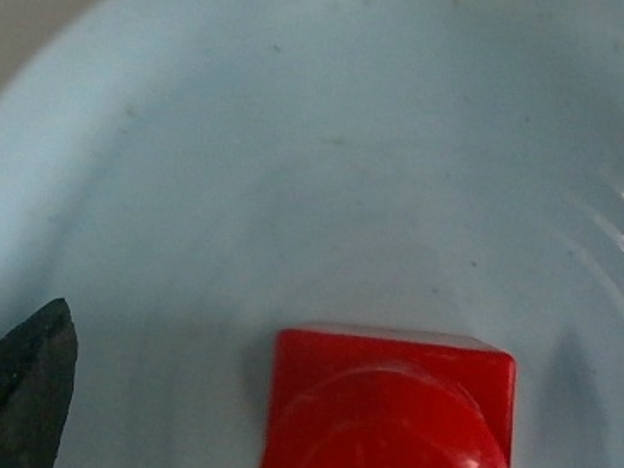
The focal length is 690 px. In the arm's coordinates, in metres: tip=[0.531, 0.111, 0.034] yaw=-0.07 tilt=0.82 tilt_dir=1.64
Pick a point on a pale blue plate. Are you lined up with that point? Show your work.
Pale blue plate: at (338, 88)
Where the gripper would land if it went straight down: (365, 335)
Gap right in the picture ≈ -0.004 m
Gap up in the picture ≈ 0.048 m
Picture right, in the arm's axes = (cos(yaw), sin(yaw)) = (cos(-0.07), sin(-0.07)) = (0.998, -0.070)
Picture up, in the arm's axes = (-sin(yaw), cos(yaw)) = (0.070, 0.998)
Move = gap right × picture right + gap up × picture up = -0.004 × (0.998, -0.070) + 0.048 × (0.070, 0.998) = (-0.001, 0.048) m
New position = tip + move = (0.531, 0.111) + (-0.001, 0.048) = (0.530, 0.159) m
Length of the move = √((-0.001)² + 0.048²) = 0.048 m
Lined up (within 0.02 m)? 0.048 ≥ 0.02, so no
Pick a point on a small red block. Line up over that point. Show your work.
Small red block: at (386, 450)
Where the gripper would land if it went straight down: (365, 335)
Gap right in the picture ≈ 0.005 m
Gap up in the picture ≈ -0.015 m
Picture right, in the arm's axes = (cos(yaw), sin(yaw)) = (cos(-0.07), sin(-0.07)) = (0.998, -0.070)
Picture up, in the arm's axes = (-sin(yaw), cos(yaw)) = (0.070, 0.998)
Move = gap right × picture right + gap up × picture up = 0.005 × (0.998, -0.070) + (-0.015) × (0.070, 0.998) = (0.004, -0.015) m
New position = tip + move = (0.531, 0.111) + (0.004, -0.015) = (0.535, 0.096) m
Length of the move = √(0.004² + (-0.015)²) = 0.016 m
Lined up already (within 0.02 m)? 0.016 < 0.02, so yes
